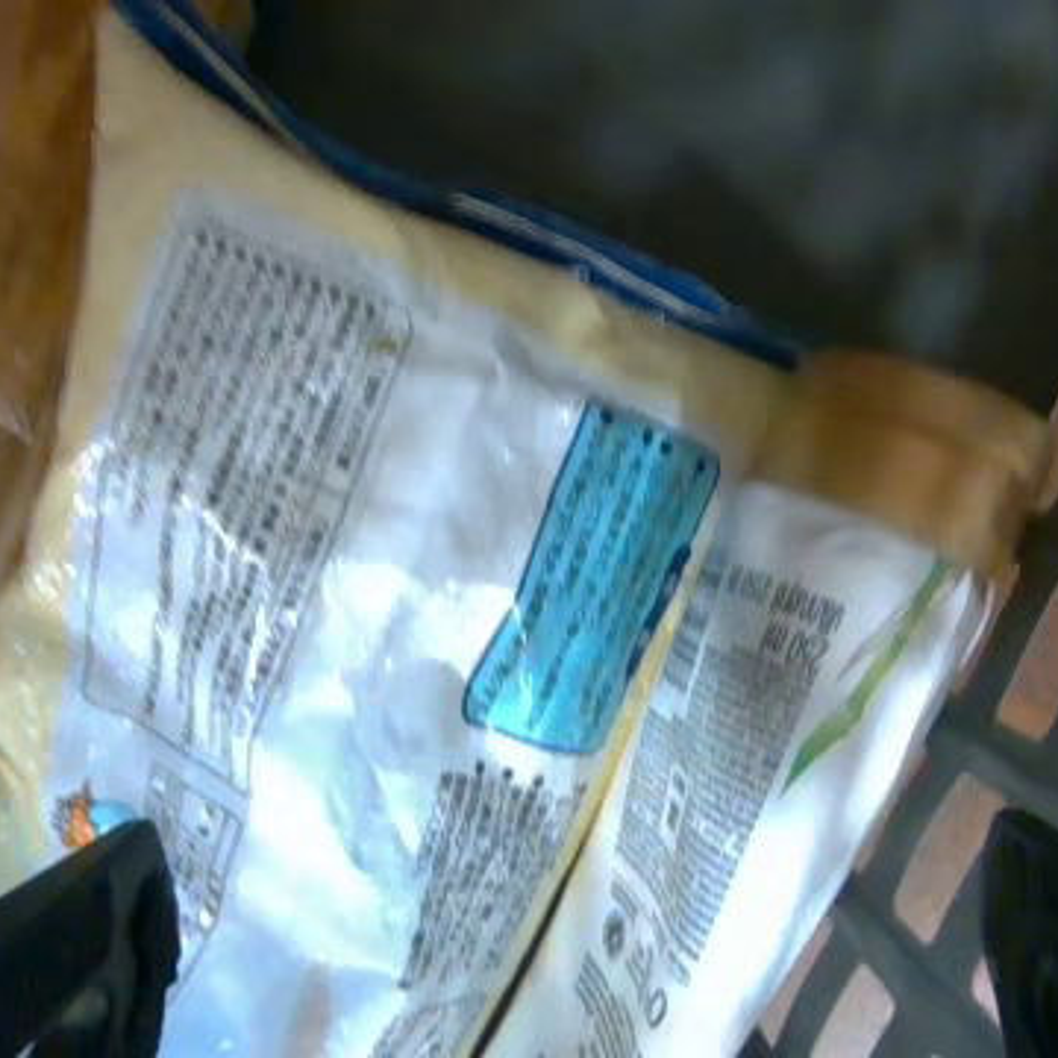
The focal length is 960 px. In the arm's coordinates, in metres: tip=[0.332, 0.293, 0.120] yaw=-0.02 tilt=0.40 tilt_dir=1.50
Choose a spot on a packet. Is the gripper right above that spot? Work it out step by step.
Packet: at (868, 527)
Spot straight below the gripper: (570, 702)
Error right in the image ≈ 0.047 m
Error up in the image ≈ 0.032 m
Image right, in the arm's axes = (cos(yaw), sin(yaw)) = (cos(-0.02), sin(-0.02)) = (1.000, -0.020)
Image up, in the arm's axes = (-sin(yaw), cos(yaw)) = (0.020, 1.000)
Move = error right * image right + error up * image up = 0.047 * (1.000, -0.020) + 0.032 * (0.020, 1.000) = (0.048, 0.031) m
New position = tip + move = (0.332, 0.293) + (0.048, 0.031) = (0.380, 0.324) m
Length of the move = sqrt(0.048^2 + 0.031^2) = 0.057 m
Lined up (within 0.02 m)? 0.057 >= 0.02, so no
